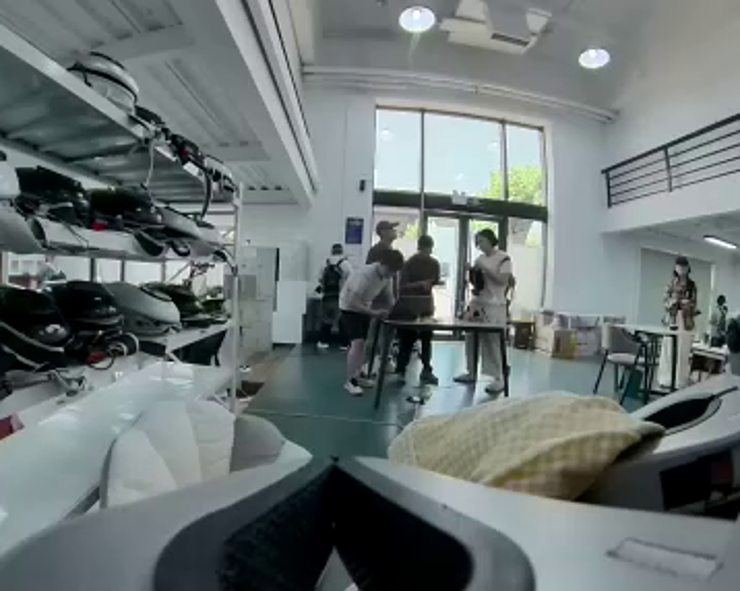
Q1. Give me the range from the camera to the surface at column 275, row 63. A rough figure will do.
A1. approx. 6 feet

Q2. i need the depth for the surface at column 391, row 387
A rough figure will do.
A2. approx. 10 feet

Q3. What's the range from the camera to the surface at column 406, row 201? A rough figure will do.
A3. approx. 18 feet

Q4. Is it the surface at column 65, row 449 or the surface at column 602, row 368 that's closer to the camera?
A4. the surface at column 65, row 449

